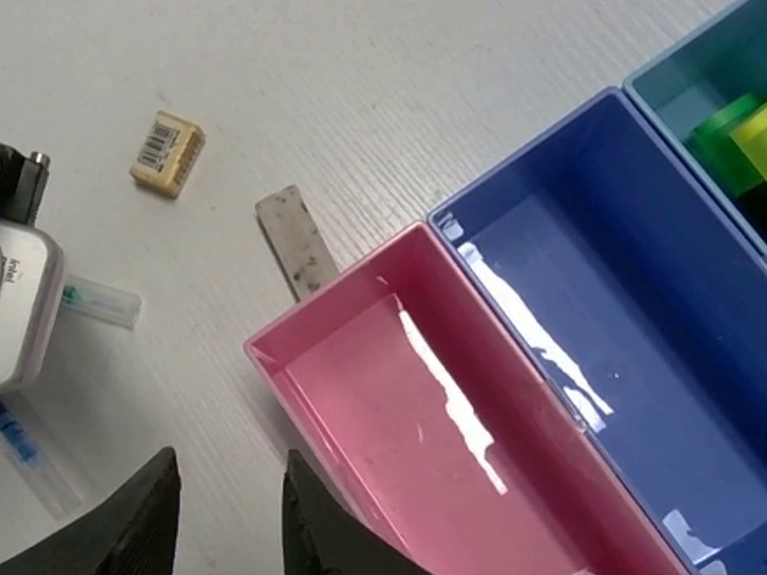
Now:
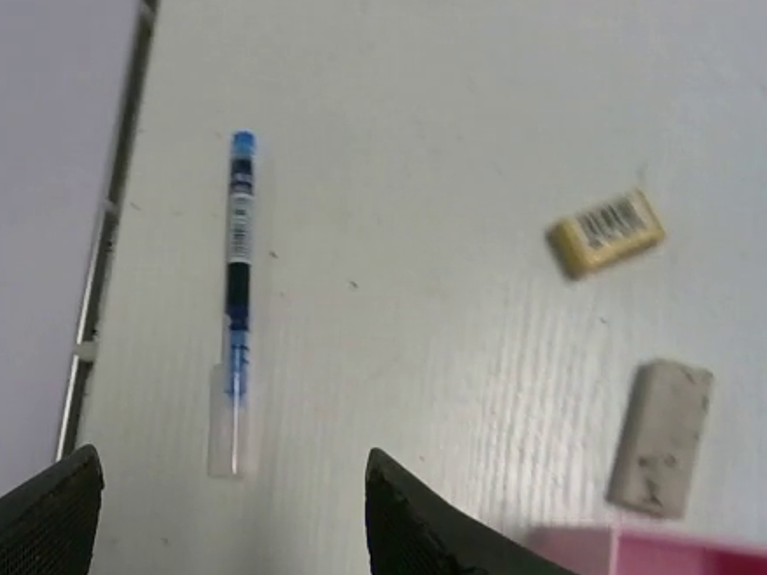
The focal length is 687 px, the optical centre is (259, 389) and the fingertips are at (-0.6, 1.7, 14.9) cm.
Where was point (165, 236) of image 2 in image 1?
out of view
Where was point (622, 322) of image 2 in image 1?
[224, 198]
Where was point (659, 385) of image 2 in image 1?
[268, 221]
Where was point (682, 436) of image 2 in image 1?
[305, 239]
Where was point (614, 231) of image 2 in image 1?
[164, 151]
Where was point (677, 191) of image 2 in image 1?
[191, 87]
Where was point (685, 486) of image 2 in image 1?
[331, 264]
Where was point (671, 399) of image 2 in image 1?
[282, 222]
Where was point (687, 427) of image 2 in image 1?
[304, 230]
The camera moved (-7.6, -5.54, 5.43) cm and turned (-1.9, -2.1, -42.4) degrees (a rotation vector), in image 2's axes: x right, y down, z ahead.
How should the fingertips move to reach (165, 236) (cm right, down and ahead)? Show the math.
In image 1: out of view, so can't triangulate
Estimated depth ≈ 28.6 cm
Right of the camera = (x − centre x) × depth / focal length = (165 − 259) × 28.6 / 687 = -3.9 cm
Down from the camera = (y − centre y) × depth / focal length = (236 − 389) × 28.6 / 687 = -6.4 cm
Offset = (right, down, depth) − fingertips = (-3.9, -6.4, 28.6) − (-0.6, 1.7, 14.9) = (-3.3, -8.1, 13.7) cm
Would closing now pinch that exact spot? no
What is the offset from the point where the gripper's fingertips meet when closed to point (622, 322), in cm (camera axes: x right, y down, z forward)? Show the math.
In image 1: (224, 198)
Lens distortion: small
Without the rotation = (224, 198) rotated by (1.9, 2.1, 42.4) degrees = (394, 210)
Parallax in x = 394 − 622 = -228 px
Pixels from centre = 394 − 259 = 135 px
Depth = (focal length × move right − pixels from centre × move ahead) / parallax = (687 × (-7.6) − 135 × 5.43) / (-228) = (-5221.2 − 733.05) / (-228) = -5954.25 / (-228) = 26.1 cm
Right of the camera ≈ 14.0 cm
Down from the camera ≈ -2.6 cm
Offset = (right, down, depth) − fingertips = (14.0, -2.6, 26.1) − (-0.6, 1.7, 14.9) = (14.6, -4.3, 11.2) cm
Would closing now pinch that exact spot? no
